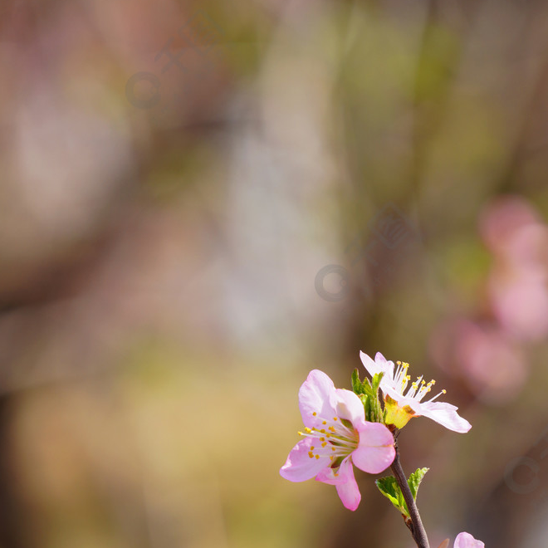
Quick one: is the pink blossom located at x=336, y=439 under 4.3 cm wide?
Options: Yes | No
Yes
